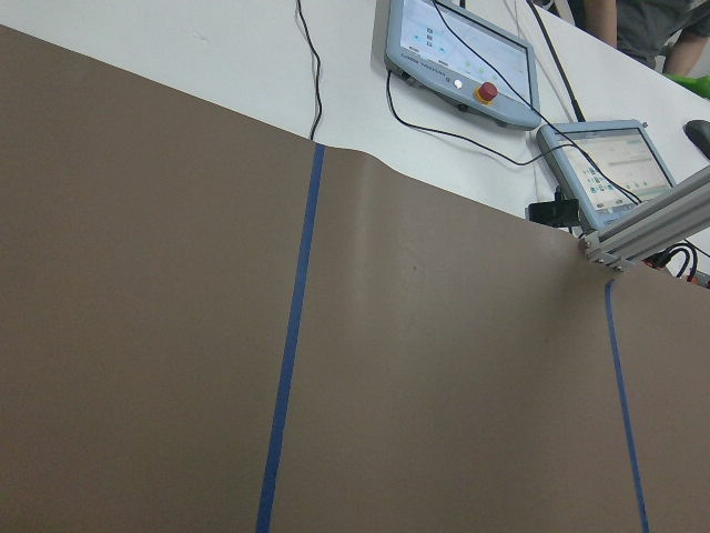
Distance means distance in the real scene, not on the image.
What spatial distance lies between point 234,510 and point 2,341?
0.656ft

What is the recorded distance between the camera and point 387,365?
474 mm

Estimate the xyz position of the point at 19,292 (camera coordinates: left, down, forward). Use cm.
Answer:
(24.2, 1.7, 37.1)

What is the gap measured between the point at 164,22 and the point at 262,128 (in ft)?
0.881

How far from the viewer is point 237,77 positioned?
2.227ft

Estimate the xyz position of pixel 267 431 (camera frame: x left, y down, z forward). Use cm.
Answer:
(6.9, 12.7, 40.4)

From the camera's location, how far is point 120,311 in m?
0.395

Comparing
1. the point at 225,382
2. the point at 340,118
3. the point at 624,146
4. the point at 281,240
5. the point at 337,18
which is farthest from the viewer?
the point at 624,146

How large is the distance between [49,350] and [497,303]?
0.423 metres

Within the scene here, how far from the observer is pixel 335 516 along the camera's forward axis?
0.400m

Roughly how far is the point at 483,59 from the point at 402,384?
65.2 cm

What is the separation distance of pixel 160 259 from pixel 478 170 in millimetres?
542

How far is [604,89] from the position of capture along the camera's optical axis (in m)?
1.085

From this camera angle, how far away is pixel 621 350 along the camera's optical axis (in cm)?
61.9

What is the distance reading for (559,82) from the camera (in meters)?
1.017

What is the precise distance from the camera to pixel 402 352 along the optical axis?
19.15 inches

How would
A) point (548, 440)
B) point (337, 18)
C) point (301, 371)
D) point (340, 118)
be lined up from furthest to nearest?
point (337, 18) > point (340, 118) > point (548, 440) > point (301, 371)

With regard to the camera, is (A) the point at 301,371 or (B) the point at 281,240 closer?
(A) the point at 301,371

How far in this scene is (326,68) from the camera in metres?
0.759

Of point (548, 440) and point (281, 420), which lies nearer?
point (281, 420)

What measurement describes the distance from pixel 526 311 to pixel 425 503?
0.246m

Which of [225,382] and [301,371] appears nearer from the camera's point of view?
[225,382]

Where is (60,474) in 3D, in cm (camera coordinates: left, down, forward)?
(19.4, 13.5, 33.7)
